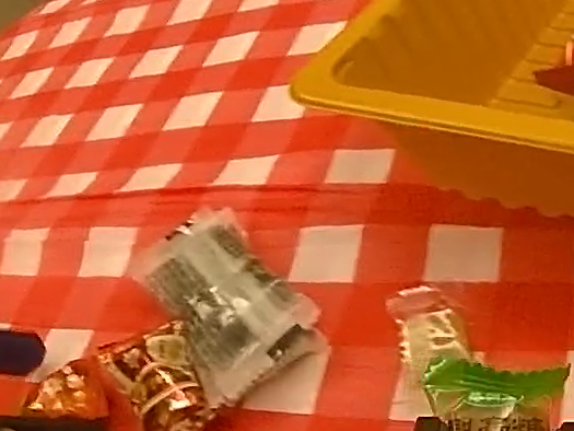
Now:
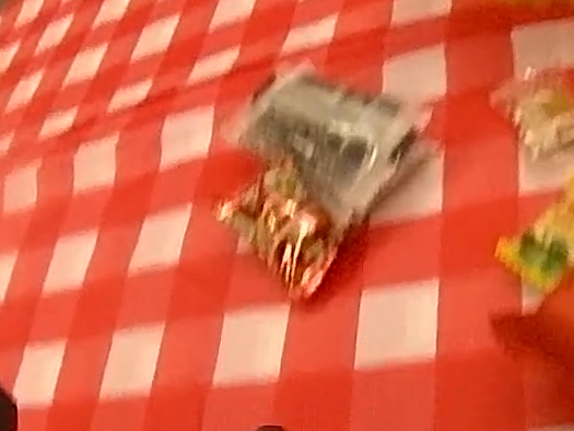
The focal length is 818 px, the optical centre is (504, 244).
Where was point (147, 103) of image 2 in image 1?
[85, 198]
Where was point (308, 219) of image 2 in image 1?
[181, 394]
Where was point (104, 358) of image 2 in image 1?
out of view
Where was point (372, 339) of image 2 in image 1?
out of view
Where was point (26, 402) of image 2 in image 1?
out of view
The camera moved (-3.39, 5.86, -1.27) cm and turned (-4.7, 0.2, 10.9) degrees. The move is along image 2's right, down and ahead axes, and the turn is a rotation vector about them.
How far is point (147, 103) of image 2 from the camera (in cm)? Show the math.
Match in image 1: (85, 198)
Lens distortion: too large to triangulate
Estimated depth ≈ 37.9 cm
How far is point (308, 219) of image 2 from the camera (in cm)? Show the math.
Match in image 1: (181, 394)
Lens distortion: too large to triangulate
Estimated depth ≈ 27.8 cm
